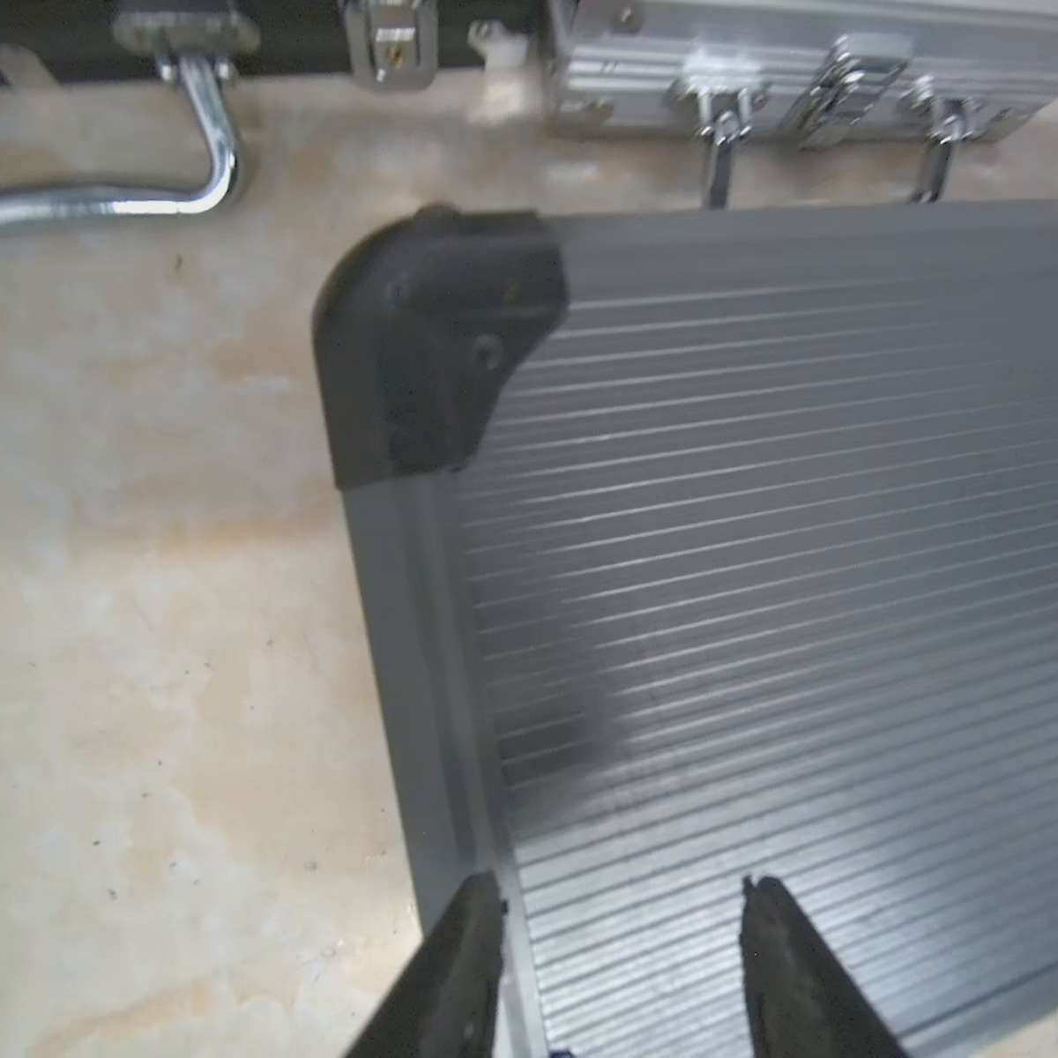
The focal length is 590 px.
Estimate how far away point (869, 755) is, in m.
0.132
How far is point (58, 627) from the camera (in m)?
0.177
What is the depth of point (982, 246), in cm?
14.3
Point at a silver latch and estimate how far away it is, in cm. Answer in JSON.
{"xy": [388, 34], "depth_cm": 17.2}
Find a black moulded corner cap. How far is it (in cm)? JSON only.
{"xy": [441, 299], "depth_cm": 10.8}
